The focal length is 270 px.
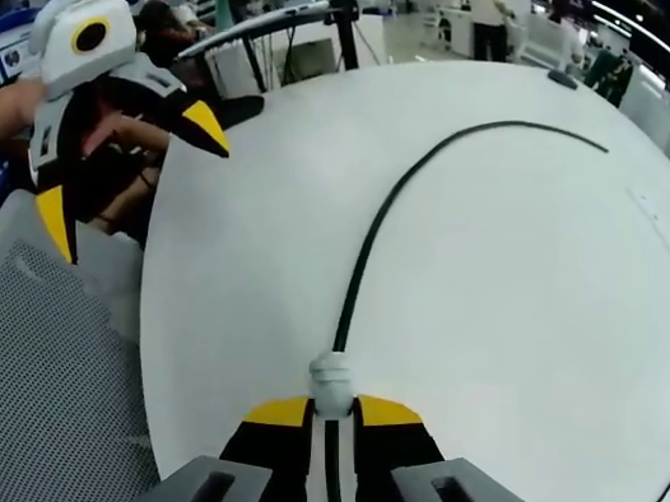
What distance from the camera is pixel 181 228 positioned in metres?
0.229

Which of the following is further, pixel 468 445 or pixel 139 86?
pixel 139 86

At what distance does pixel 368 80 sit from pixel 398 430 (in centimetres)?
46.5

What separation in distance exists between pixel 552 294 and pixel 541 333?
3.2cm

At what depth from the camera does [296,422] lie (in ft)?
0.251

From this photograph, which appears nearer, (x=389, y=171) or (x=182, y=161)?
(x=389, y=171)

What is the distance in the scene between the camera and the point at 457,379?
0.125 meters

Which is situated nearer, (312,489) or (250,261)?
(312,489)

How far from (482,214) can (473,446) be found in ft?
0.539

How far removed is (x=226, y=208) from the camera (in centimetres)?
23.3

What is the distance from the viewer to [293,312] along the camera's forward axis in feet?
0.537

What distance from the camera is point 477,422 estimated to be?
0.356ft

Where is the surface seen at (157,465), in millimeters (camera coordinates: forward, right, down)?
(105, -117, 141)

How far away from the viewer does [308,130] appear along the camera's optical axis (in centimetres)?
29.6

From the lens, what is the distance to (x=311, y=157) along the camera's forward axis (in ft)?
0.851

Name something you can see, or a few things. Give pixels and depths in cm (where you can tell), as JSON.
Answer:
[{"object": "cable", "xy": [366, 252]}, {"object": "gland", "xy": [333, 384], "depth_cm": 10.8}]

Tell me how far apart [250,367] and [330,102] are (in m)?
0.344

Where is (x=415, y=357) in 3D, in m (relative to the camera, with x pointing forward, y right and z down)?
(0.137, 0.046, 0.058)
